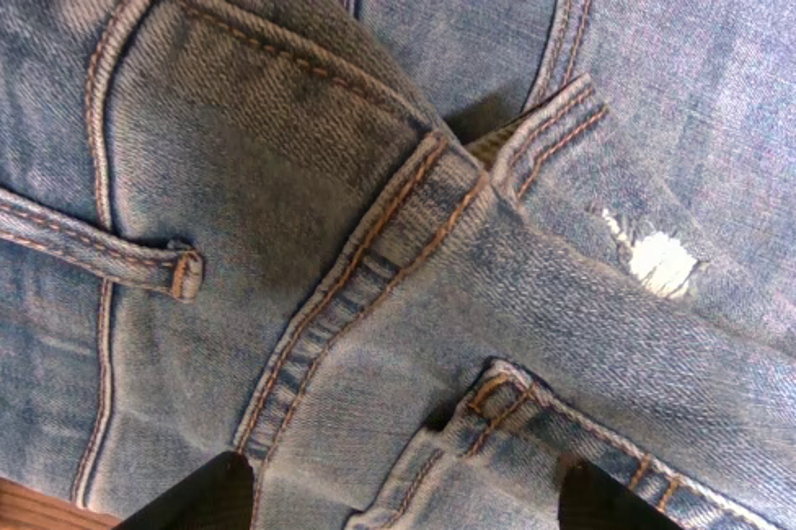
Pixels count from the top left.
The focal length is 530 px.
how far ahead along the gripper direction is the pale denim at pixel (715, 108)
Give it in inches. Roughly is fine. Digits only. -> 4
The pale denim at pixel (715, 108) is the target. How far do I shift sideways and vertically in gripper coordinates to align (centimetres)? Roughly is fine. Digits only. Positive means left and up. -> [-9, 5]
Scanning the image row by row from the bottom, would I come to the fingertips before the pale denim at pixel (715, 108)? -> yes
